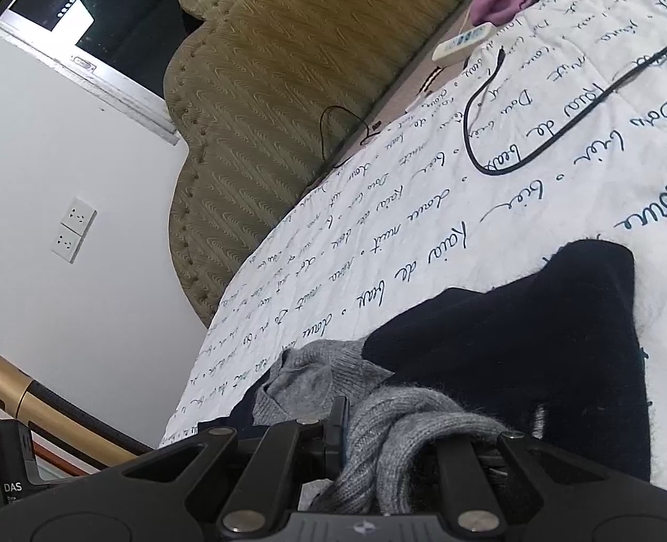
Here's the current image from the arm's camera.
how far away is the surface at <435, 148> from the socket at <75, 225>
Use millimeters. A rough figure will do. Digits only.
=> 1049
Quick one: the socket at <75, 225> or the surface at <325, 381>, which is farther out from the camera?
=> socket at <75, 225>
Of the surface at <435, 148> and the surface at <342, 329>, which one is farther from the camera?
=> surface at <435, 148>
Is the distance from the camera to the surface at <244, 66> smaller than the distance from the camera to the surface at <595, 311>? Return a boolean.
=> false
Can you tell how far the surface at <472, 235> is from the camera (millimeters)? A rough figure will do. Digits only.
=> 249
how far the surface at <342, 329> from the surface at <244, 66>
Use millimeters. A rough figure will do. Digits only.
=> 933
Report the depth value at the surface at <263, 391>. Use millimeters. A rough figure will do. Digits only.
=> 357
